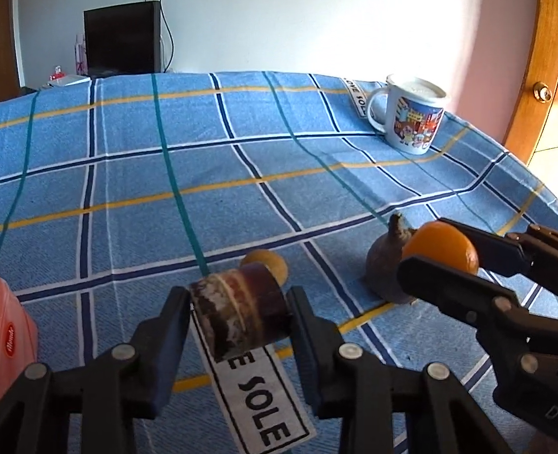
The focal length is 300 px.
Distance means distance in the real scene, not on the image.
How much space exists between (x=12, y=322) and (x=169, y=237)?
12.3 centimetres

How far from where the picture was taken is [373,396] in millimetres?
63

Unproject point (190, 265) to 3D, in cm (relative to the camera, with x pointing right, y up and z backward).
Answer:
(-5.6, -2.5, -18.5)

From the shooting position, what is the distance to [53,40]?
185.9 cm

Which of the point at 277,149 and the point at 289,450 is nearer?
the point at 289,450

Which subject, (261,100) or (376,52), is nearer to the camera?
(261,100)

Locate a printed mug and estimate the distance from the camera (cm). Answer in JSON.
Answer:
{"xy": [410, 120], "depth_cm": 36.8}

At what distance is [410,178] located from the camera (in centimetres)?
33.5

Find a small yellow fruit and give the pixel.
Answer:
[267, 260]

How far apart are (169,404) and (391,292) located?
0.139m

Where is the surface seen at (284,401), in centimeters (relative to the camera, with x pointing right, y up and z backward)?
(0.5, -8.5, -13.0)

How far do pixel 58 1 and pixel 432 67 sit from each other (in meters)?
2.950

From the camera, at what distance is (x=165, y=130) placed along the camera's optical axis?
0.982ft

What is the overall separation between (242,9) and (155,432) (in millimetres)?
1452

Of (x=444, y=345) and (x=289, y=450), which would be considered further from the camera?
(x=444, y=345)

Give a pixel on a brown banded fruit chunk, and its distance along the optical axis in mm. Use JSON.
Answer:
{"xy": [242, 312], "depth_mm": 99}

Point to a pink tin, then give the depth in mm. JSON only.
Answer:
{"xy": [10, 324], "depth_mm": 92}

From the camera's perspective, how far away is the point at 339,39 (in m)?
0.995

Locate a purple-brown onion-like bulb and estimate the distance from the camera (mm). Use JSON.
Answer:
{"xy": [385, 263], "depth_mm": 174}

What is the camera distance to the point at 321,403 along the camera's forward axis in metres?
0.068

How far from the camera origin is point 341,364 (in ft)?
0.253

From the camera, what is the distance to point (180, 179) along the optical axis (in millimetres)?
258
